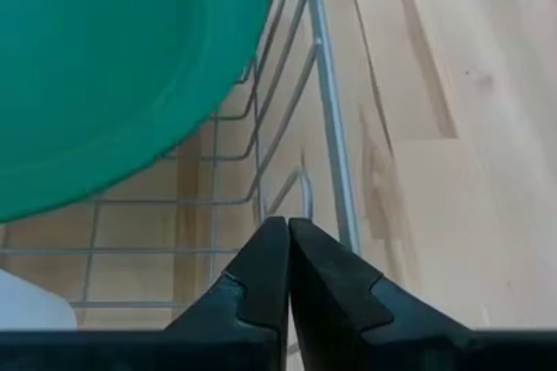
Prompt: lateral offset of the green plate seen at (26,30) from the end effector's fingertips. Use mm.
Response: left by 121 mm

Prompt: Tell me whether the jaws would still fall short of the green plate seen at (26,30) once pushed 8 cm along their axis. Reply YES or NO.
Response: YES

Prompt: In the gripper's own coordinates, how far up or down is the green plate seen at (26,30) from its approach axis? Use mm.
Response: up by 37 mm

